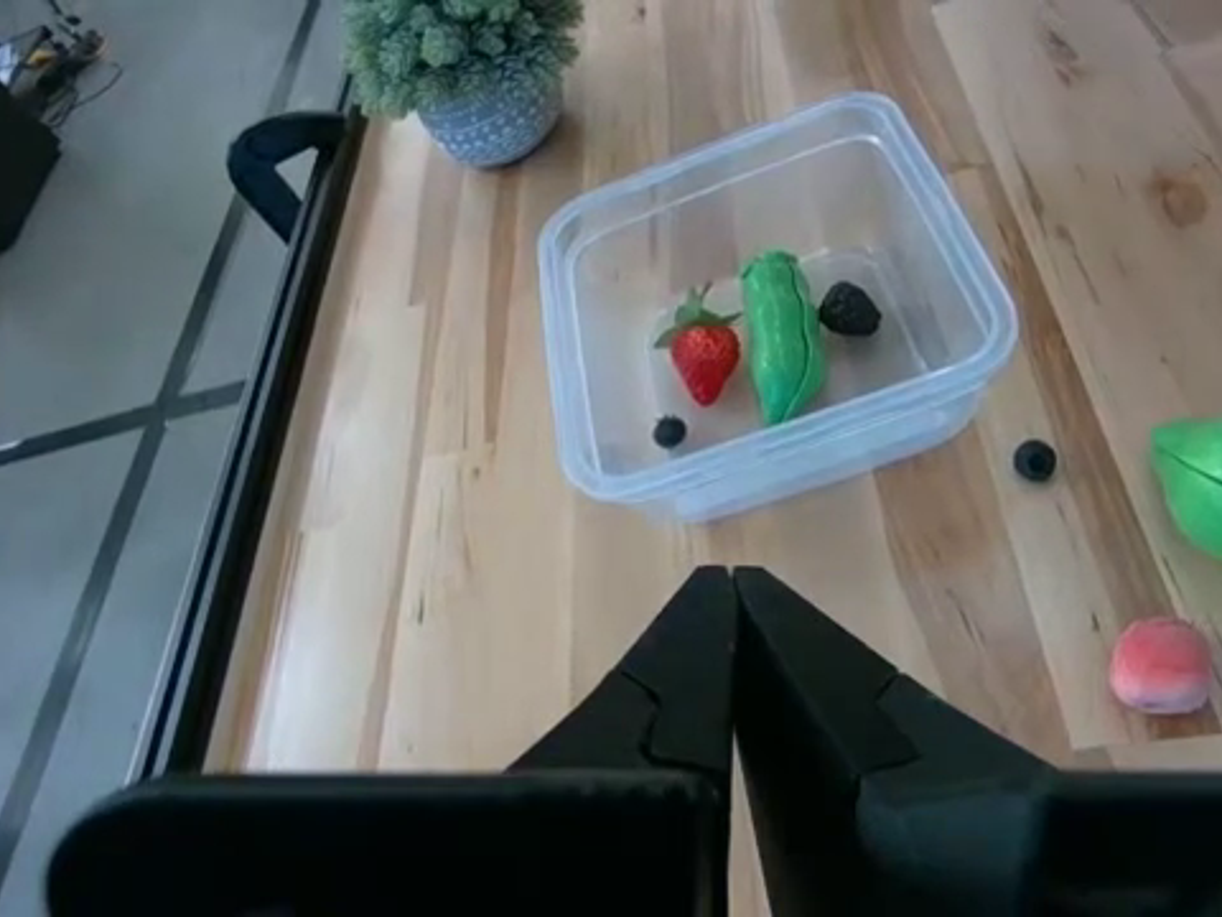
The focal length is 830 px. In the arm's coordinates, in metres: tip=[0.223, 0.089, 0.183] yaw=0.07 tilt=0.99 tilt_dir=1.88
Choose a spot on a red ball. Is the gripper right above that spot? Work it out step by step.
Red ball: pixel (1162, 650)
Where the gripper would land: (910, 850)
Error right in the image ≈ 0.085 m
Error up in the image ≈ 0.048 m
Image right, in the arm's axes = (cos(yaw), sin(yaw)) = (cos(0.07), sin(0.07)) = (0.998, 0.070)
Image up, in the arm's axes = (-sin(yaw), cos(yaw)) = (-0.070, 0.998)
Move = error right × image right + error up × image up = 0.085 × (0.998, 0.070) + 0.048 × (-0.070, 0.998) = (0.081, 0.054) m
Goal = tip + move = (0.223, 0.089) + (0.081, 0.054) = (0.304, 0.143) m
Distance to move = √(0.081² + 0.054²) = 0.097 m
Lined up (within 0.02 m)? 0.097 ≥ 0.02, so no
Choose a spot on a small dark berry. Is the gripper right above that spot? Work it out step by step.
Small dark berry: pixel (670, 429)
Where the gripper would land: (910, 850)
Error right in the image ≈ -0.075 m
Error up in the image ≈ 0.176 m
Image right, in the arm's axes = (cos(yaw), sin(yaw)) = (cos(0.07), sin(0.07)) = (0.998, 0.070)
Image up, in the arm's axes = (-sin(yaw), cos(yaw)) = (-0.070, 0.998)
Move = error right × image right + error up × image up = -0.075 × (0.998, 0.070) + 0.176 × (-0.070, 0.998) = (-0.087, 0.170) m
Goal = tip + move = (0.223, 0.089) + (-0.087, 0.170) = (0.136, 0.259) m
Distance to move = √((-0.087)² + 0.170²) = 0.191 m
Lined up (within 0.02 m)? 0.191 ≥ 0.02, so no
